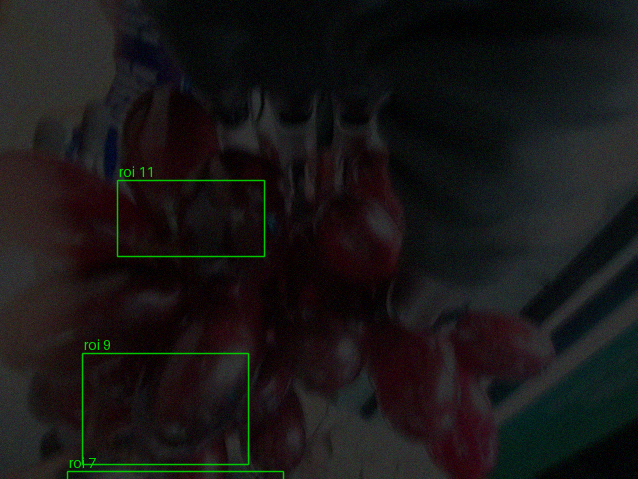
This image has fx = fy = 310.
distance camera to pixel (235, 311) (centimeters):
9
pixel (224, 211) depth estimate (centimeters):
8
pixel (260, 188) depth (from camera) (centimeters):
8
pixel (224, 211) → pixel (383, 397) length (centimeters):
7
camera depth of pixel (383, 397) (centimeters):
10
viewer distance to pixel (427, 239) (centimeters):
7
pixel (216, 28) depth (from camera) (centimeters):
6
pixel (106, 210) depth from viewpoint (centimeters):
8
